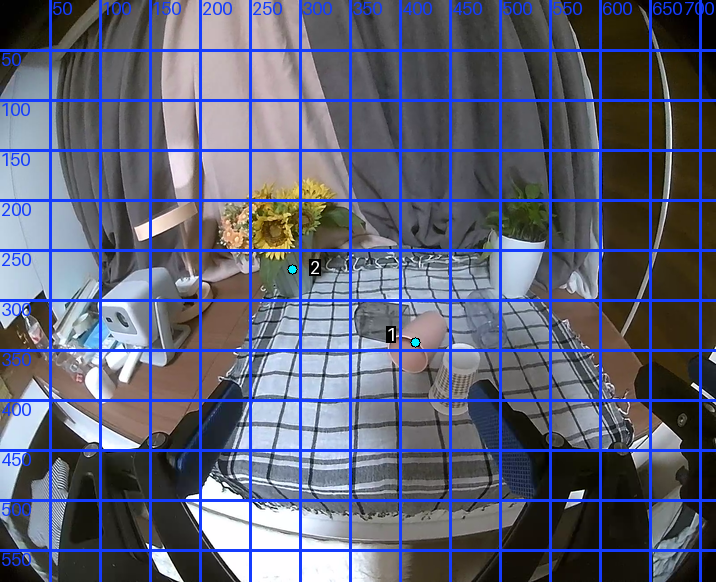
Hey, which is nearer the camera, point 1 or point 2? Point 1.
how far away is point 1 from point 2 Approximately 34.4 cm.
